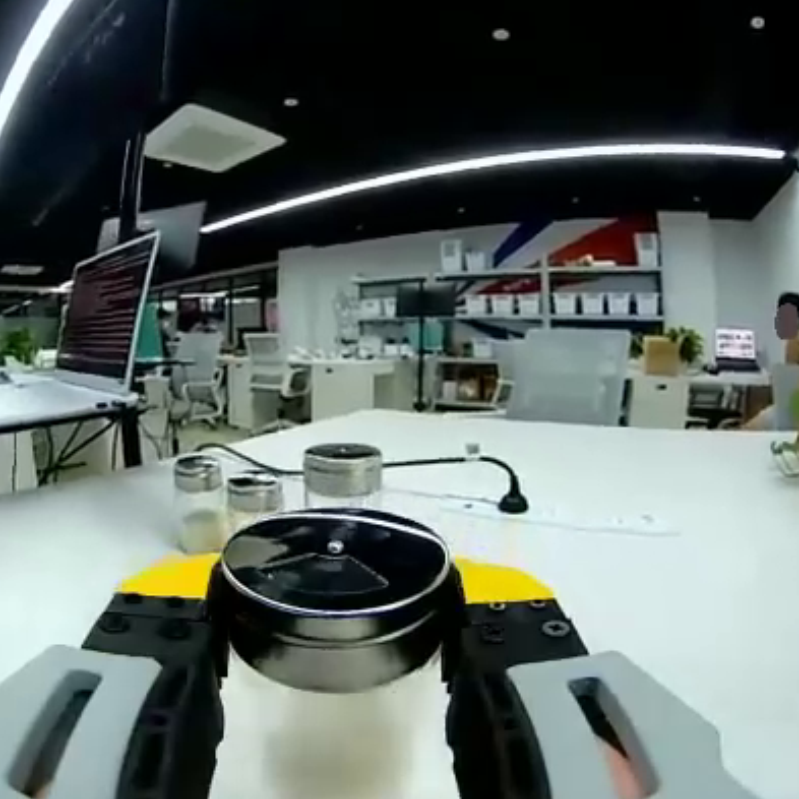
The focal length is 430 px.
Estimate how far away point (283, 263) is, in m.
5.737
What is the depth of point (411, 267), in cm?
548.0
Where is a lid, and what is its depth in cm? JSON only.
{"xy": [194, 470], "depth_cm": 36.5}
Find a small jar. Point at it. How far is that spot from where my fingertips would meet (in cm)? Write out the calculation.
Where the fingertips would meet: pixel (373, 541), depth ≈ 12.8 cm
Small jar: pixel (344, 470), depth ≈ 27.6 cm
Ahead = object depth - fingertip depth = 27.6 - 12.8 = 14.8 cm
Right of the fingertips ≈ -0.7 cm
Down from the fingertips ≈ 1.3 cm
Total distance = sqrt(ahead^2 + right^2 + down^2) = sqrt(14.8^2 + (-0.7)^2 + 1.3^2) = 14.9 cm
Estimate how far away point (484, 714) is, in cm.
4.6
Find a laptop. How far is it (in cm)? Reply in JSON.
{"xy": [112, 326], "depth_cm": 61.0}
